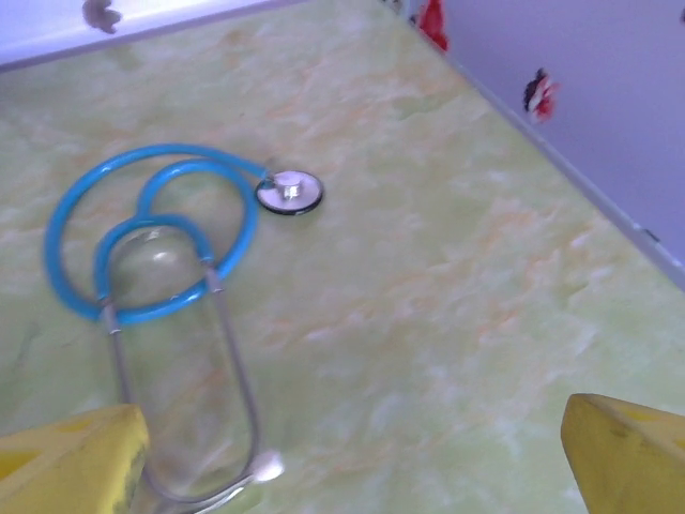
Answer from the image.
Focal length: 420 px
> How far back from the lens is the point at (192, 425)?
20.8cm
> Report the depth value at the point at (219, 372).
22.3cm
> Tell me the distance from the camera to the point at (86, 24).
40.4cm
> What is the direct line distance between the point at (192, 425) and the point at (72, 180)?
21.2cm
